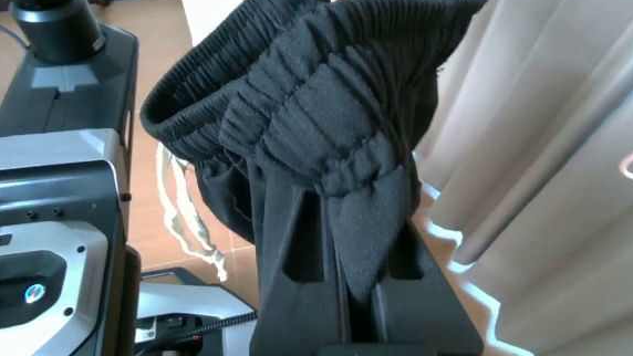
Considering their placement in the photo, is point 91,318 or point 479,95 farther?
point 479,95

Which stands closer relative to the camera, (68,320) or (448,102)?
(68,320)

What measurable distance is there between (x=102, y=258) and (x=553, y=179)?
0.876 meters

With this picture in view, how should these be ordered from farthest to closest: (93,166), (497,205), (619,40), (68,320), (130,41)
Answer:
(497,205), (619,40), (130,41), (93,166), (68,320)

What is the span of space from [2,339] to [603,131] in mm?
913

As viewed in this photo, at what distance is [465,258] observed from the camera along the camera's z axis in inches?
48.80

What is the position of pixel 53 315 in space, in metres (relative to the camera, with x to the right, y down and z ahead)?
(-0.233, 0.122, 0.310)

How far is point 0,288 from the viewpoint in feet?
1.102

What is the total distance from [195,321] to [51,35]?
0.749m

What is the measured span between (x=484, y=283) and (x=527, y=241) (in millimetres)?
301

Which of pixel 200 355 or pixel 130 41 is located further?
pixel 200 355

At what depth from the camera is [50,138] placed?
1.368 ft

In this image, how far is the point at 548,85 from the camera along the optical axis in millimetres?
825

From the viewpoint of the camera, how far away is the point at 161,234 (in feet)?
4.261

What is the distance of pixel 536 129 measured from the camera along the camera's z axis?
0.912 meters

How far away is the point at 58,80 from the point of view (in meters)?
0.471

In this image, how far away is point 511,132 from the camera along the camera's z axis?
955 millimetres

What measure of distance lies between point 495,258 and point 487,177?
0.247 meters

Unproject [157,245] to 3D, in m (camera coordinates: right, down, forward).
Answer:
(-0.573, 0.244, 1.274)

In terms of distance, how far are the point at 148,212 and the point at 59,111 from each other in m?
0.980

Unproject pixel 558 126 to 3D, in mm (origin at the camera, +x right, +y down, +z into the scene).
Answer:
(548, -117, 811)

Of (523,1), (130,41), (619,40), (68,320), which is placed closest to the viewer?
(68,320)

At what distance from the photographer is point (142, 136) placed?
1568 mm
